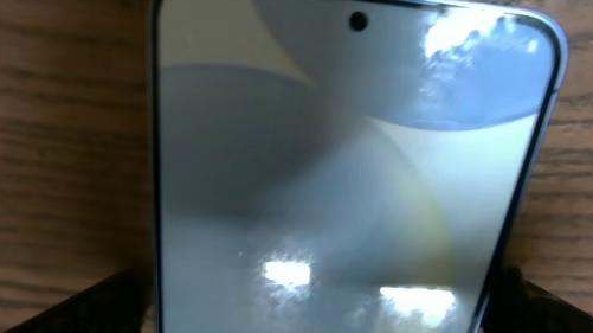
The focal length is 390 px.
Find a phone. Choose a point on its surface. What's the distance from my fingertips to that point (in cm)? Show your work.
Where the fingertips would meet: pixel (320, 294), depth ≈ 9.5 cm
Phone: pixel (353, 103), depth ≈ 7.9 cm
Ahead = object depth - fingertip depth = 7.9 - 9.5 = -1.6 cm
Right of the fingertips ≈ 0.7 cm
Down from the fingertips ≈ -4.5 cm
Straight-line distance = √(ahead² + right² + down²) = √((-1.6)² + 0.7² + (-4.5)²) = 4.8 cm
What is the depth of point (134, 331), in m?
0.093
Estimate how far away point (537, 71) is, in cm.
7.6
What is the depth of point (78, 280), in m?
0.101
